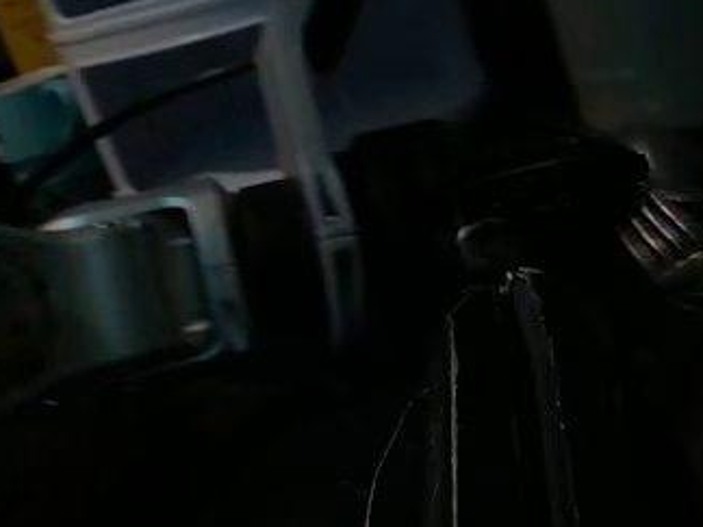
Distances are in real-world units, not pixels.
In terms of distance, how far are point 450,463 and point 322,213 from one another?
0.609ft

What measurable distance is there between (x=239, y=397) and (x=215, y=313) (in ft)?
0.11

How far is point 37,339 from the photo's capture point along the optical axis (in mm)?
238

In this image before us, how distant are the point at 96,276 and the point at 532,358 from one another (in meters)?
0.18

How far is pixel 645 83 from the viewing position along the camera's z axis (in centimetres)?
35.7

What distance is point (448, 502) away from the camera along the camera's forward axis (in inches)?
2.83

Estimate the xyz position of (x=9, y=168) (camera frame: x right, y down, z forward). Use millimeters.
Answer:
(-248, -72, 667)

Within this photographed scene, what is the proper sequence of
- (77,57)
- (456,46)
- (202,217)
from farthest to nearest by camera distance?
(456,46)
(77,57)
(202,217)

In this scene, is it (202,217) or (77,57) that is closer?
(202,217)

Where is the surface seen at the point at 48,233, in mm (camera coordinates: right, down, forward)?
(-81, -9, 246)

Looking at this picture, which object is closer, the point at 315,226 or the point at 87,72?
the point at 315,226

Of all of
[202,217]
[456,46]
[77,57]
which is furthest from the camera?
[456,46]

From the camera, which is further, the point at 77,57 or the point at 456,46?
the point at 456,46

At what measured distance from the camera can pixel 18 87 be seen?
64.0 cm

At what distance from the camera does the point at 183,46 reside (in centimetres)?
44.8

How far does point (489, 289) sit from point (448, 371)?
0.02 metres

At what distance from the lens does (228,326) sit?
0.846 feet

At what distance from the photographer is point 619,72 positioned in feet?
1.20

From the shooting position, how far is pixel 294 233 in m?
0.26

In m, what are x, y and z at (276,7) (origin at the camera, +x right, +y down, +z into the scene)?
(-0.023, -0.078, 0.265)

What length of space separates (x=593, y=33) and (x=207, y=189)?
7.77 inches

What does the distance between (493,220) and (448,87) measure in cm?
23.8

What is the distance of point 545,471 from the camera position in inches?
2.83
